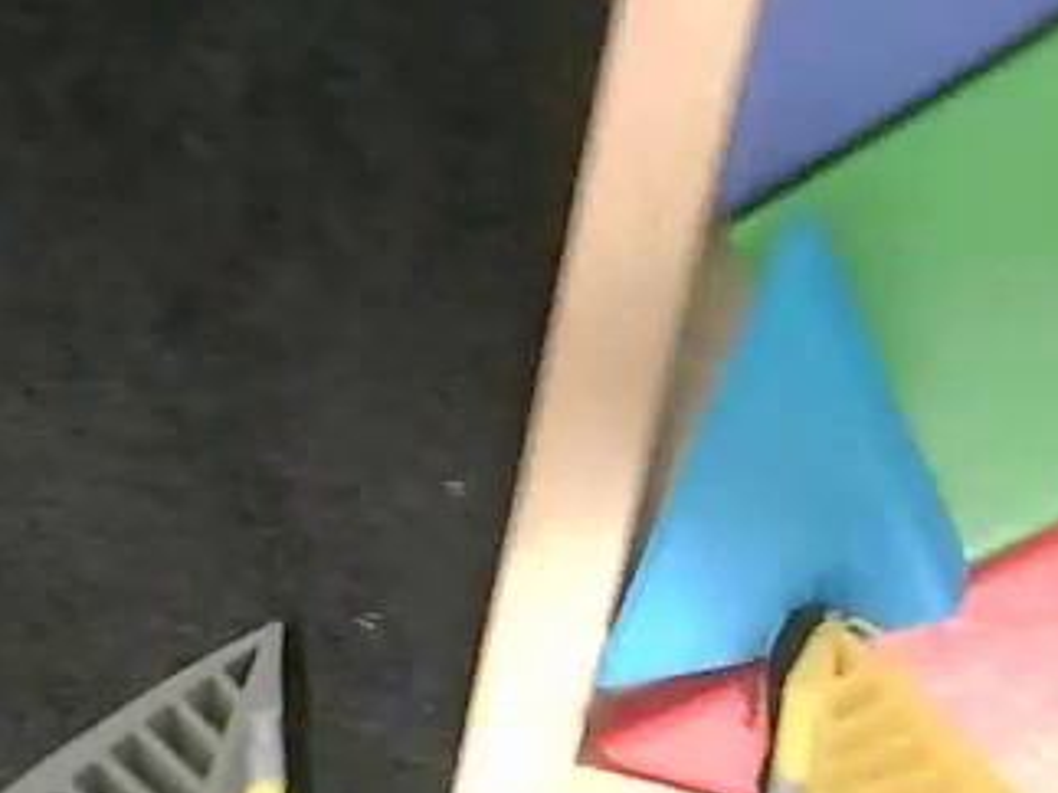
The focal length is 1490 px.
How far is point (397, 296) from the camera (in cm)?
13.7
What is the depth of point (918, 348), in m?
0.12
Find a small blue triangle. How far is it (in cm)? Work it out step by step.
Position in the image: (791, 483)
Edges: (685, 443), (965, 555)
Span in the image = sqrt((965 - 685)**2 + (555 - 443)**2) = 302 px
Physical span ~ 2.5 cm
Distance = focal length * physical span / span in the image = 1490 * 2.5 / 302 = 12.3 cm
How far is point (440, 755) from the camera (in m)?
0.15
